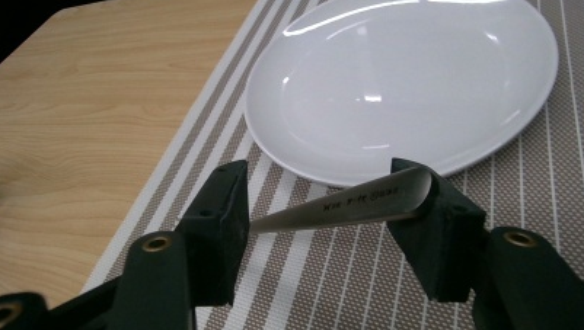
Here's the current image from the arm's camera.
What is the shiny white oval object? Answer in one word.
Plate

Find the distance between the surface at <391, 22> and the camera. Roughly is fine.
10 inches

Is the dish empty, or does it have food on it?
It is empty

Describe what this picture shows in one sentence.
A black robotic gripper holds a metal utensil with writing on it in front of an empty white plate on a striped placemat, which lies on a light wooden surface.

